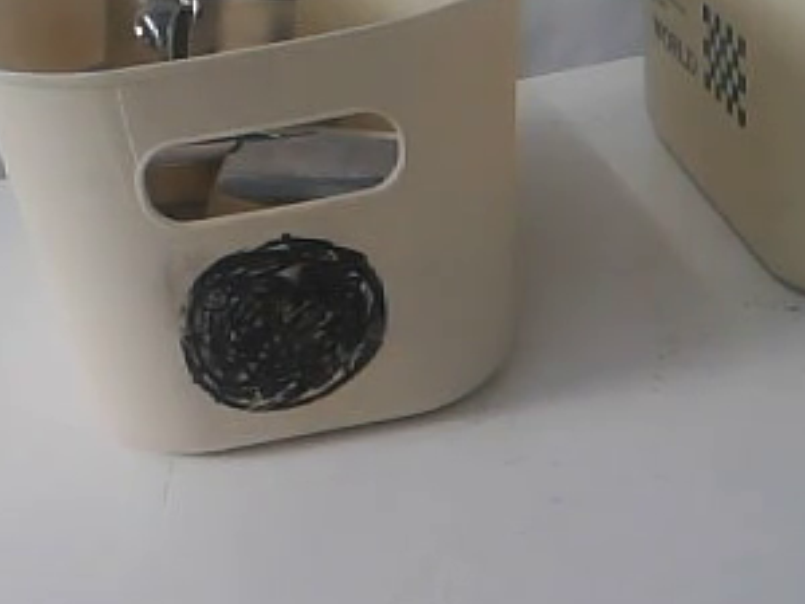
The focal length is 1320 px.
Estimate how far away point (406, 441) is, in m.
0.468
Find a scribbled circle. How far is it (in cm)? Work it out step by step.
Position in the image: (285, 315)
Edge pixels: (187, 357), (382, 289)
Size in pixels = √((382 − 187)² + (357 − 289)²) = 207 px
Physical size ≈ 6.8 cm
Depth = focal length × physical size / size in pixels = 1320 × 6.8 / 207 = 43.4 cm
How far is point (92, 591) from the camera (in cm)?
42.4
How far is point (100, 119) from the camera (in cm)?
38.0
